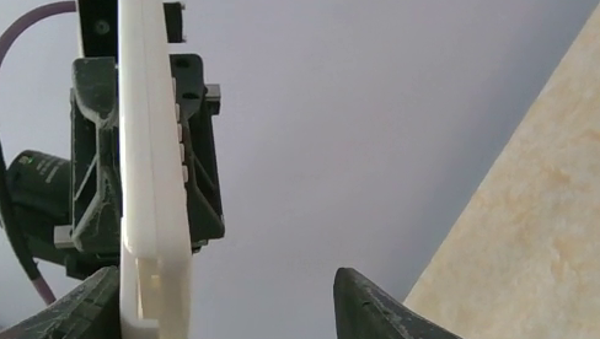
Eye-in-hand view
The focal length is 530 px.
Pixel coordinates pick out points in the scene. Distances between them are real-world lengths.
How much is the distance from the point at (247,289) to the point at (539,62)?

0.511 meters

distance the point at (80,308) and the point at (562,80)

0.669 meters

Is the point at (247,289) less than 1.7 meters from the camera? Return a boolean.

true

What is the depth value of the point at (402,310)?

0.110 meters

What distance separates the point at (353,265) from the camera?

0.801 meters

